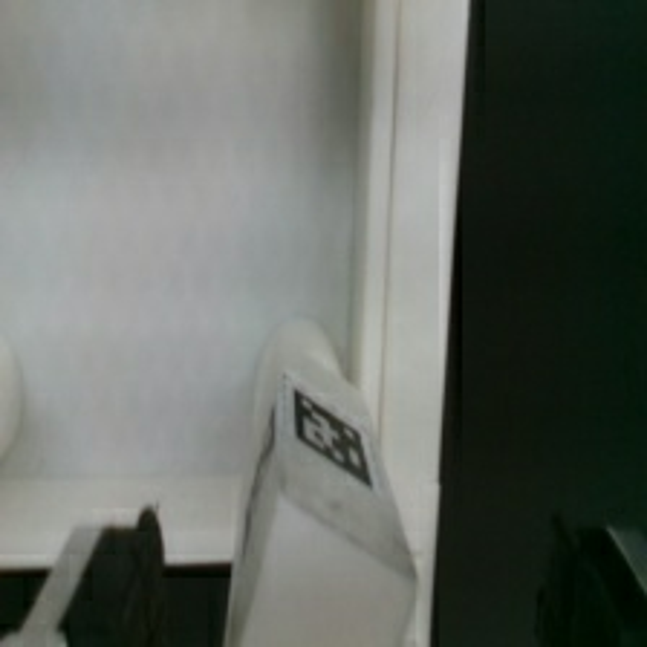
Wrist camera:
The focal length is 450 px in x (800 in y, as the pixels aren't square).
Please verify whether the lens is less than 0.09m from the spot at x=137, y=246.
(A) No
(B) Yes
A
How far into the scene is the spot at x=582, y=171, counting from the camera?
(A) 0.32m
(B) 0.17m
B
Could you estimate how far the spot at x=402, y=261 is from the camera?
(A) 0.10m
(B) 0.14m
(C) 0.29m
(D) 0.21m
B
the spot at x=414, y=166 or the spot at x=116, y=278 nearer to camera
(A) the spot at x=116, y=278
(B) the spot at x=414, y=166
B
